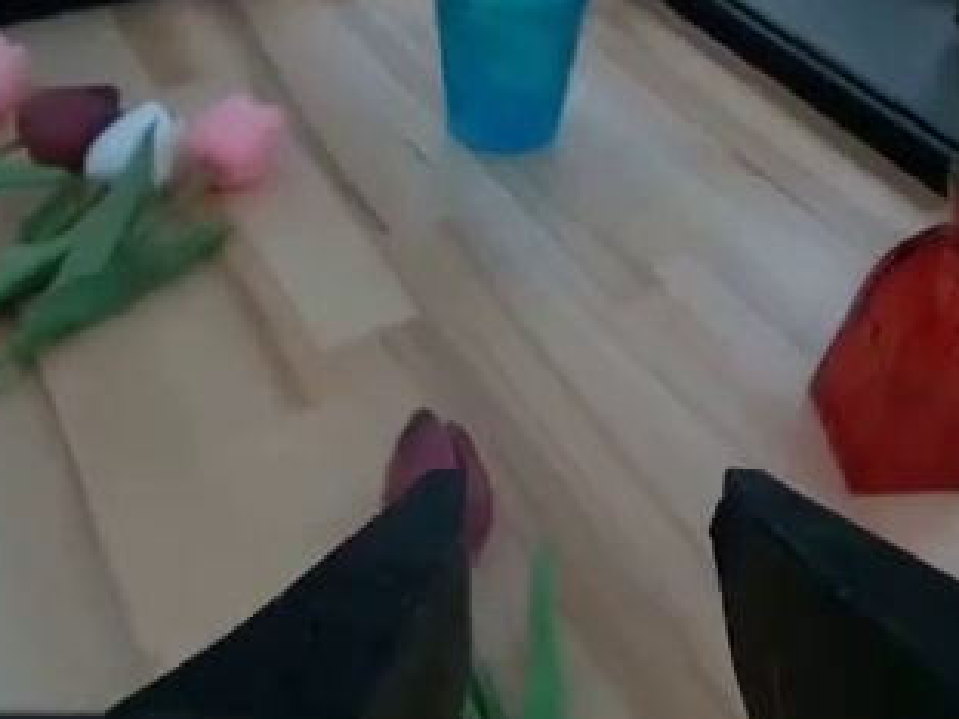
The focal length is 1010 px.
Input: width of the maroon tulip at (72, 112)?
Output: 0.036 m
